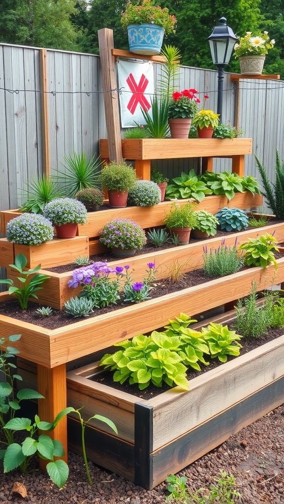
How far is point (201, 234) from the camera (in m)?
4.477
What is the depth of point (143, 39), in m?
4.152
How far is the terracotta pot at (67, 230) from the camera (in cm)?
332.2
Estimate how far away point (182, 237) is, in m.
4.145
